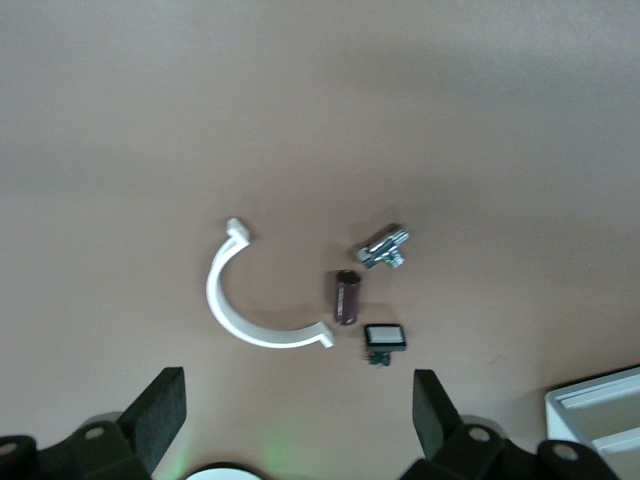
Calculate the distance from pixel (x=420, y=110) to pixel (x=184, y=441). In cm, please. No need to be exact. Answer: 57 cm
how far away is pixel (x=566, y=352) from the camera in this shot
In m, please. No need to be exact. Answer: 0.55 m
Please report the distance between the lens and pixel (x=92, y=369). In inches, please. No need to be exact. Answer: 20 in
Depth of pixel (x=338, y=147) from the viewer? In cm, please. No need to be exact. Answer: 39 cm
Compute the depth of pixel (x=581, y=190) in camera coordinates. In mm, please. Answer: 427 mm
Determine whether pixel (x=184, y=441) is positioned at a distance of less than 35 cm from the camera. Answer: no
